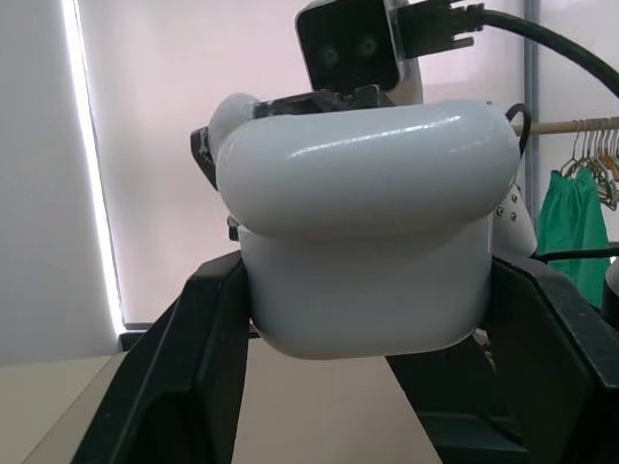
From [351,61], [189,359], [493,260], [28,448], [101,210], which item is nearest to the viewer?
[189,359]

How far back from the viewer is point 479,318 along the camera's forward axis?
3.58 inches

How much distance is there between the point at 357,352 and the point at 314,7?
0.152m

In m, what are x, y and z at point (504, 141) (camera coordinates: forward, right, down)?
(0.073, 0.032, -0.015)

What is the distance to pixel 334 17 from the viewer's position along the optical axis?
18.5 centimetres

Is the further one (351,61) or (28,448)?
(28,448)

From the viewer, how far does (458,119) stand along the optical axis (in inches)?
2.88

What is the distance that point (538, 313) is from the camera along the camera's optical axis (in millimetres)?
70

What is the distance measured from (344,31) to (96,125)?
110.3 centimetres

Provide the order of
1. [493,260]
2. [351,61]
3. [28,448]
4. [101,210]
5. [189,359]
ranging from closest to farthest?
[189,359]
[493,260]
[351,61]
[28,448]
[101,210]

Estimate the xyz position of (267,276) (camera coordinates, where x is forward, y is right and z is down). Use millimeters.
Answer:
(88, -8, 9)

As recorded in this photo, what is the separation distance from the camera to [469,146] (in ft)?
0.233

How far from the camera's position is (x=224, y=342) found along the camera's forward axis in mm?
74

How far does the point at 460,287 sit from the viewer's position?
0.087m

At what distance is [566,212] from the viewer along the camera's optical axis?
105.3 centimetres

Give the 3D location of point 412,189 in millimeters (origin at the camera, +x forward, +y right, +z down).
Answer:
(72, 17, -7)

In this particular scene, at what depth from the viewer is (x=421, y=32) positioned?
0.184 meters

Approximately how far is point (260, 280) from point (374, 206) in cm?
3.0

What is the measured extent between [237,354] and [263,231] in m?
0.024

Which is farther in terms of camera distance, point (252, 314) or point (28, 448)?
point (28, 448)

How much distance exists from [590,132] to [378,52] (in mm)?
1121

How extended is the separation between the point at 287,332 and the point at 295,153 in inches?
1.47

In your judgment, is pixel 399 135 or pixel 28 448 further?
pixel 28 448
